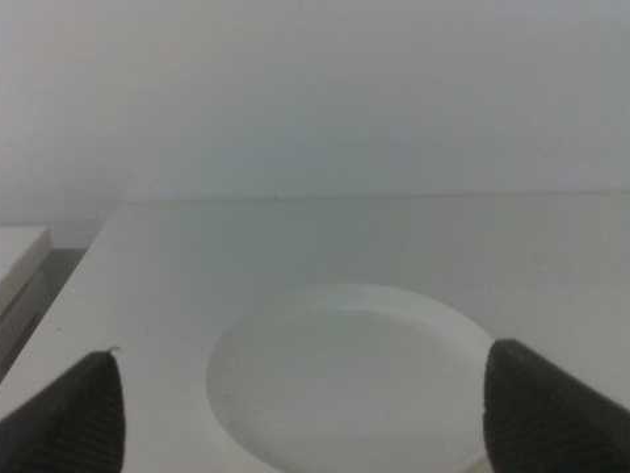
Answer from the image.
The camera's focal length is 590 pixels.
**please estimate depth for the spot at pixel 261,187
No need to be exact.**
about 64 centimetres

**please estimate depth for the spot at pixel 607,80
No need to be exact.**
about 59 centimetres

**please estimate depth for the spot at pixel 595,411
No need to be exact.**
about 9 centimetres

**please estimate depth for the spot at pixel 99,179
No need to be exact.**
about 63 centimetres

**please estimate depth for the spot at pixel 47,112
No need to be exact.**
about 59 centimetres

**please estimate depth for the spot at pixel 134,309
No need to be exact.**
about 45 centimetres

